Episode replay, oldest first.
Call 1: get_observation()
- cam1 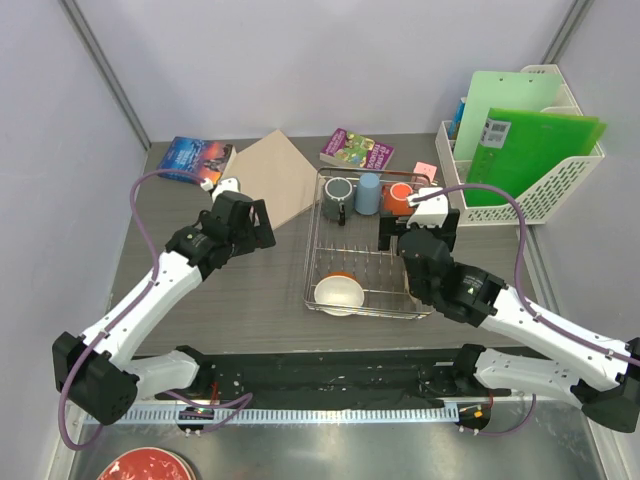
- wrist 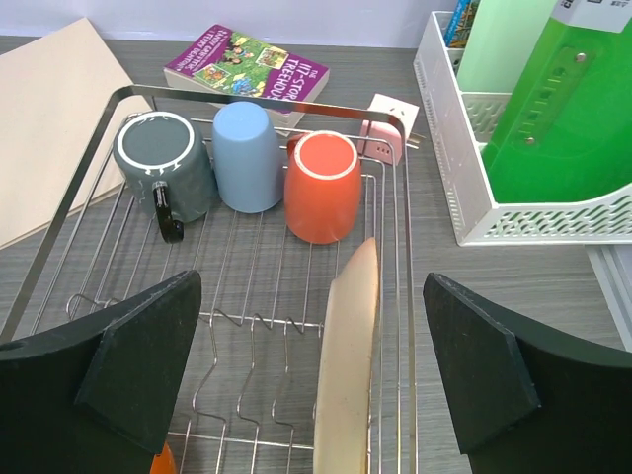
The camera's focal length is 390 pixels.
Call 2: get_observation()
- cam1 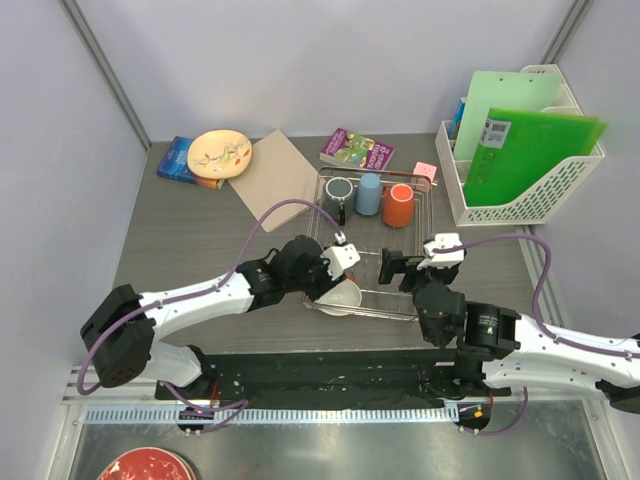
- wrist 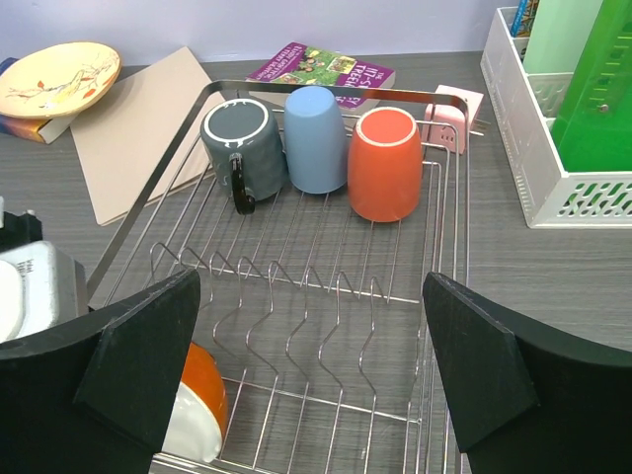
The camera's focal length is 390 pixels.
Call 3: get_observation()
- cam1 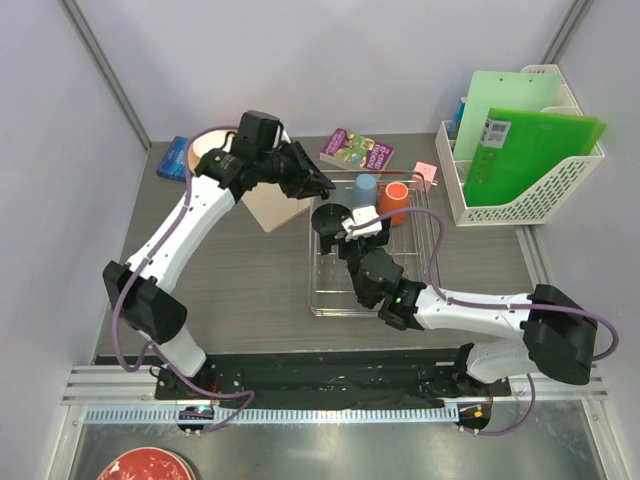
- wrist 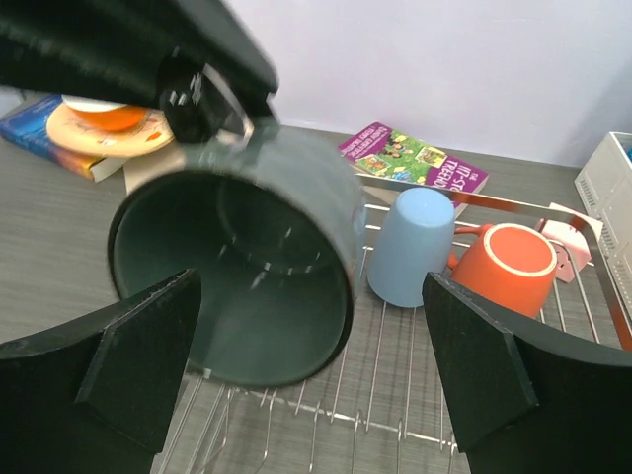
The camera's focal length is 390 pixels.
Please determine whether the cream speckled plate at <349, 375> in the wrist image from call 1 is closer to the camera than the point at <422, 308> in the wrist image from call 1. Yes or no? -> Yes
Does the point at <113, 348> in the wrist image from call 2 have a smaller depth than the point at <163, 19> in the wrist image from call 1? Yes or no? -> Yes
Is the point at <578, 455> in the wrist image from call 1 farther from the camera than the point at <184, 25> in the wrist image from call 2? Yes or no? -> No
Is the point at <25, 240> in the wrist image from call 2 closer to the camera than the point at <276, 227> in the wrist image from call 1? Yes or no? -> Yes
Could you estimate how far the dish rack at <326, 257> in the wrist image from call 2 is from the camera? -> About 446 mm
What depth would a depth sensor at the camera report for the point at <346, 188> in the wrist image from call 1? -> About 350 mm
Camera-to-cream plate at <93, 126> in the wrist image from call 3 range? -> About 546 mm
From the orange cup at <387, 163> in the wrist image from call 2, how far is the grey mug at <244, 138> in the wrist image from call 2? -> About 149 mm
